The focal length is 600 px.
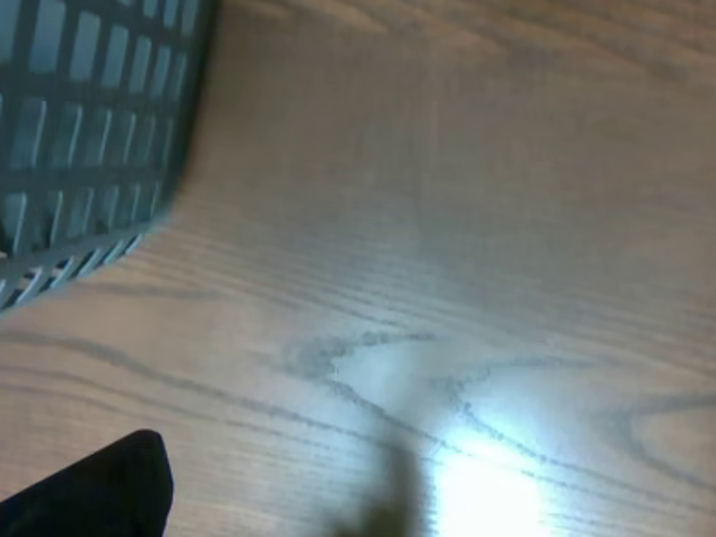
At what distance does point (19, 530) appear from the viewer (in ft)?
0.244

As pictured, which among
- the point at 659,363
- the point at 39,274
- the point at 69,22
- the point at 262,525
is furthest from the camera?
the point at 262,525

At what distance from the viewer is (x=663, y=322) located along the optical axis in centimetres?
35.8

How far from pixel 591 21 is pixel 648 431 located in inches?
10.41

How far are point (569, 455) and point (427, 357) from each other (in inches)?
4.54

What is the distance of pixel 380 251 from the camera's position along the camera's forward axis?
1.276ft

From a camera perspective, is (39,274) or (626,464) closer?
(39,274)

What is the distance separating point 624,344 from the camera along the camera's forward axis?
14.39 inches

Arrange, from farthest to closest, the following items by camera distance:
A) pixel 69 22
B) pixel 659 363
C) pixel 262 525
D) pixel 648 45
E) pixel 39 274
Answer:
pixel 262 525, pixel 659 363, pixel 648 45, pixel 39 274, pixel 69 22

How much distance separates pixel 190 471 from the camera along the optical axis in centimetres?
44.1

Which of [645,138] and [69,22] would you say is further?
[645,138]

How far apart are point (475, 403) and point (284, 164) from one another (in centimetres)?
20.0

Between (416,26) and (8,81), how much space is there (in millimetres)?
228

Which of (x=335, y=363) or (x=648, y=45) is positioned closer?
(x=648, y=45)

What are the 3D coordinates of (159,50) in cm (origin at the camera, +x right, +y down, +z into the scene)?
(-9.7, -10.9, 31.3)

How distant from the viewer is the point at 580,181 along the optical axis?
356mm

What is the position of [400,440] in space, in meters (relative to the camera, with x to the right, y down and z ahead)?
(0.030, 0.116, 0.406)

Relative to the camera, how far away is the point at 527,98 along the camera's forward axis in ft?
1.164

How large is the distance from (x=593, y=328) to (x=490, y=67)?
0.177 m

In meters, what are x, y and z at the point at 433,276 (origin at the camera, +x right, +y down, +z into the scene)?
(0.050, 0.005, 0.384)

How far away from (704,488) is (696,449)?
2.8 cm

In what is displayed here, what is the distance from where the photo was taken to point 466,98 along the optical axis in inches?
14.27

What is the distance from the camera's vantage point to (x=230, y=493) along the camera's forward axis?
1.433 feet
